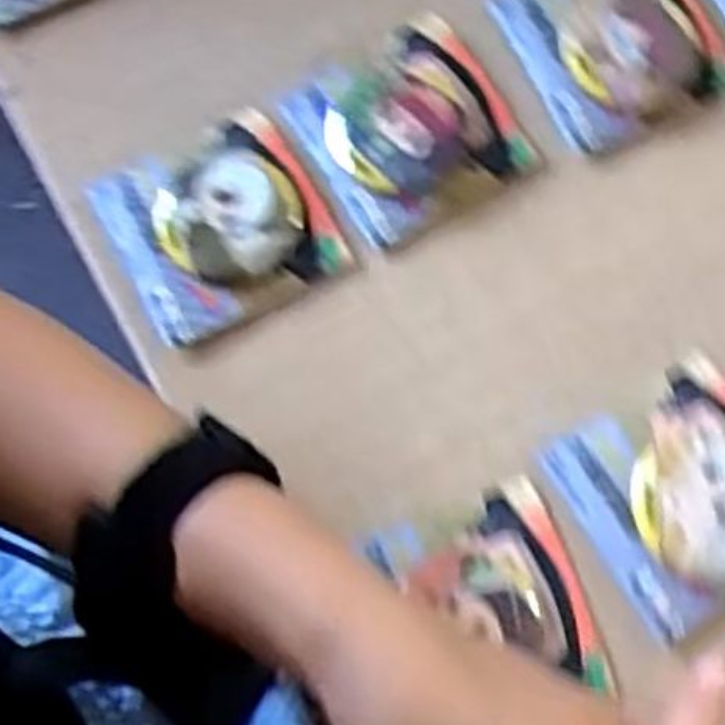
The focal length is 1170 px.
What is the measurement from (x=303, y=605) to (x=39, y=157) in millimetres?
287

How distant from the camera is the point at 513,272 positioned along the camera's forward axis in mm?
475

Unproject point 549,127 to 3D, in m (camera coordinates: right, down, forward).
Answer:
(0.079, -0.100, 0.491)

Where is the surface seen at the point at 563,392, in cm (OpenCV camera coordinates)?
(7.9, 1.2, 45.3)

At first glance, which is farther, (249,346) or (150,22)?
(150,22)

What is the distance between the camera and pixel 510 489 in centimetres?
44.3

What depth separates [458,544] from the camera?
0.436 meters

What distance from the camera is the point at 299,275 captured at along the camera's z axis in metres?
0.481

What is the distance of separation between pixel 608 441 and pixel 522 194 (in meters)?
0.114

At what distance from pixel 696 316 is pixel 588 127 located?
94 mm

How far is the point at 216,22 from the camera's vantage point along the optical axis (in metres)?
0.528

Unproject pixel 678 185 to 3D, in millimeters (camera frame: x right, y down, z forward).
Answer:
(132, -74, 479)

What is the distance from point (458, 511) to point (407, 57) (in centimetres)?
20.3

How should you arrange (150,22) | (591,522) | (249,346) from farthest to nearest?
(150,22) > (249,346) > (591,522)

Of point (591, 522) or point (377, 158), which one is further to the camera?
point (377, 158)

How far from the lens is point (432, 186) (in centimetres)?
48.1

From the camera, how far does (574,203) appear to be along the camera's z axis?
18.97 inches

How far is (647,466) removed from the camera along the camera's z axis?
43.0cm

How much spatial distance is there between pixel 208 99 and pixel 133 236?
2.82 inches

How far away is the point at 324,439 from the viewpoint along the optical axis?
1.503ft

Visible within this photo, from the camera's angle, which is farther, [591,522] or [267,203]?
[267,203]

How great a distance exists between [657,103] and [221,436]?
25.3 cm

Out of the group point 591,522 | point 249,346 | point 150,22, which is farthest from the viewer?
point 150,22
